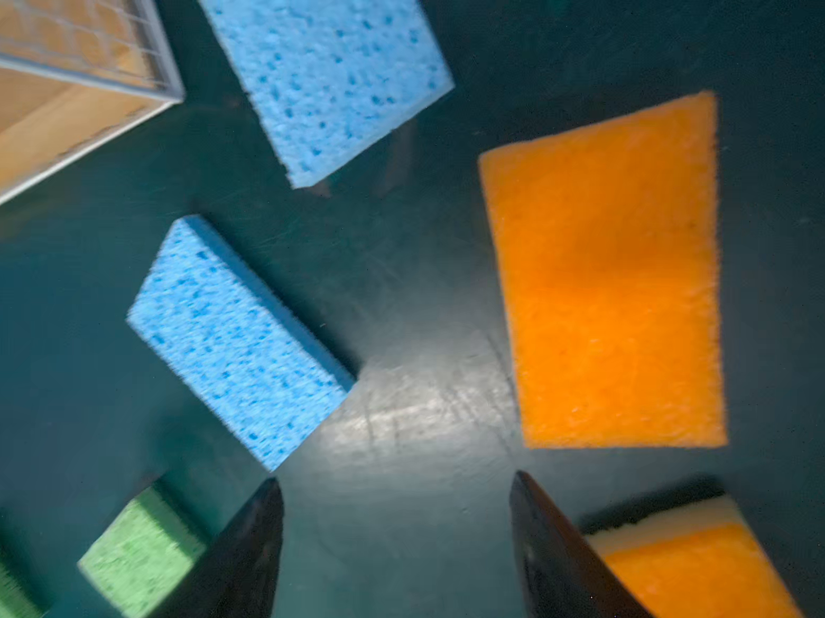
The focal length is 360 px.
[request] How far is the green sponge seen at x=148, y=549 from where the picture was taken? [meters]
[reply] 0.253 m
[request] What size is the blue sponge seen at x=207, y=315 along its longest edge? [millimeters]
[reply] 118 mm
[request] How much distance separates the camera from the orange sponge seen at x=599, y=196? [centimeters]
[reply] 12.2 cm
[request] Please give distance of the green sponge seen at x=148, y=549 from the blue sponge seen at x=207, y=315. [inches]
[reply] 7.4 in
